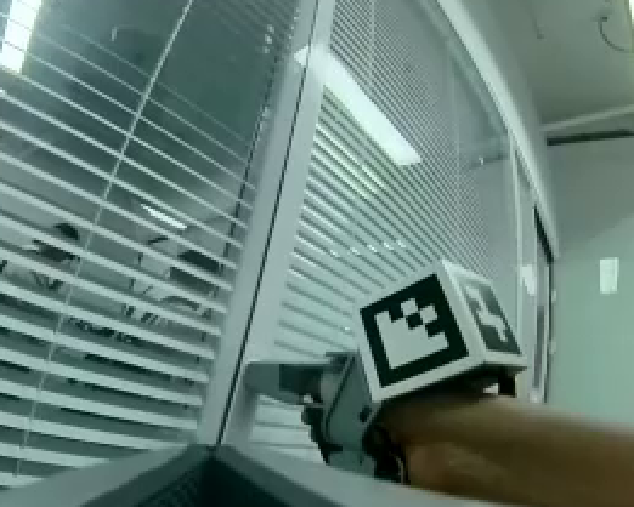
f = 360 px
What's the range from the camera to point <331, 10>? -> Close to 21.1 inches.
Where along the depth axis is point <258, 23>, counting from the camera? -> 17.3 inches from the camera.
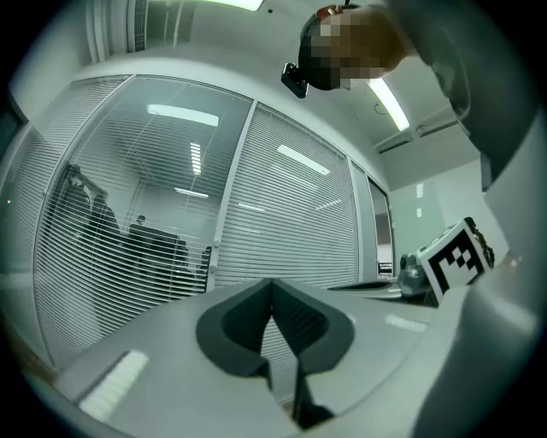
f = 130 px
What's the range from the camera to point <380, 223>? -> Close to 52.5 inches.
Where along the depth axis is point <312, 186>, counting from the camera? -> 33.7 inches from the camera.
